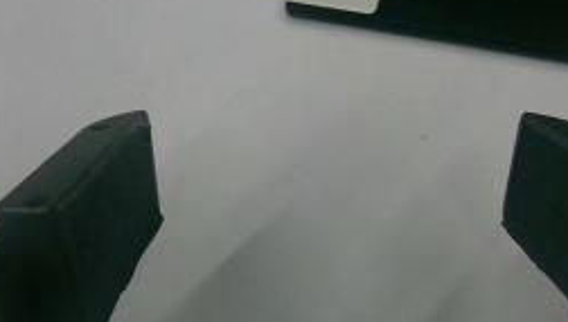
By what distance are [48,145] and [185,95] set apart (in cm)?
4.2

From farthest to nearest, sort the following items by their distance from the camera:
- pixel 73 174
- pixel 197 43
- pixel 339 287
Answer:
1. pixel 197 43
2. pixel 339 287
3. pixel 73 174

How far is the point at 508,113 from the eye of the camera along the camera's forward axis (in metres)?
0.14

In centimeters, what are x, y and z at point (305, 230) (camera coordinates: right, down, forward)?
(0.6, 1.8, 12.3)

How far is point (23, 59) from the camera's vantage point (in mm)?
164

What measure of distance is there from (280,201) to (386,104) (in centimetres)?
4.3

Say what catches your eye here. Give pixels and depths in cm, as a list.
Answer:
- plate (555,10): 15.2 cm

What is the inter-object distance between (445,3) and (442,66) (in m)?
0.03

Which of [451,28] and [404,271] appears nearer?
[404,271]

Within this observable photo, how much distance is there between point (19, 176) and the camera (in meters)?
0.14

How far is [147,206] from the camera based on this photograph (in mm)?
100

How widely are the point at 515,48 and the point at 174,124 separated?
10.6cm

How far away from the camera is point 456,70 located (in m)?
0.14

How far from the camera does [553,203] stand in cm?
8.8

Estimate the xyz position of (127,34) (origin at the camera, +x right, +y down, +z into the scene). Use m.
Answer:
(-0.052, -0.042, 0.166)

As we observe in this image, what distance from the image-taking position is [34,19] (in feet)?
0.57

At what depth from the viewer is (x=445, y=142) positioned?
5.20 inches

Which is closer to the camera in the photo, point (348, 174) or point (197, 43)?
point (348, 174)
